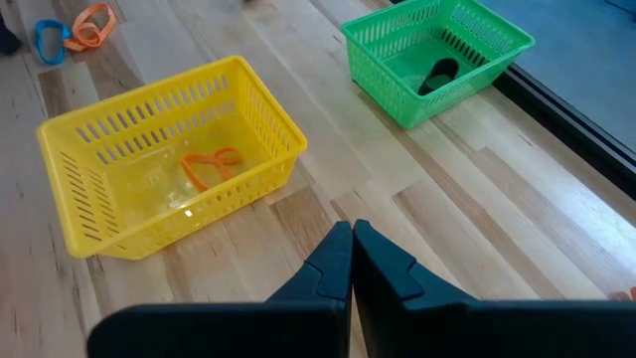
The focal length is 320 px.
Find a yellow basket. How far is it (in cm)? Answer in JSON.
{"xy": [115, 144], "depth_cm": 25.3}
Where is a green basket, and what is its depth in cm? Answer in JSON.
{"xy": [422, 31], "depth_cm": 36.1}
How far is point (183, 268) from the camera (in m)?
0.229
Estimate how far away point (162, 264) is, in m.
0.230
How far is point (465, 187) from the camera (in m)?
0.279
